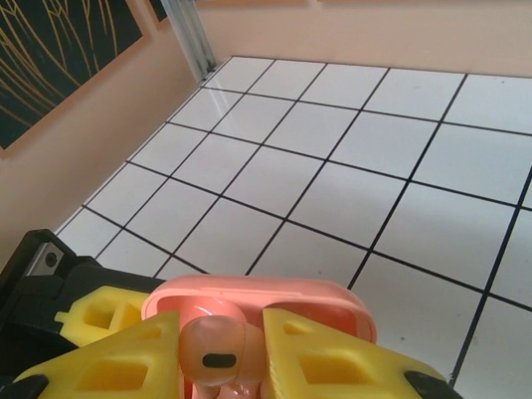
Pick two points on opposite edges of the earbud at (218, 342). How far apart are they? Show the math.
Physical size ≈ 1.5 cm
Edges: (209, 315), (234, 383)
Apparent size = √((234 − 209)² + (383 − 315)²) = 72 px
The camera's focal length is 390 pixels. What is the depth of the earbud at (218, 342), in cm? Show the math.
Distance from the camera = focal length × physical size / apparent size = 390 × 1.5 / 72 = 8.1 cm
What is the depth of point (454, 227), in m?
0.375
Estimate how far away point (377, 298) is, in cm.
35.6
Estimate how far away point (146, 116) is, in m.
0.746
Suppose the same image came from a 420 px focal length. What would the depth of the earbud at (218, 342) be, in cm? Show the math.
Distance from the camera = focal length × physical size / apparent size = 420 × 1.5 / 72 = 8.8 cm
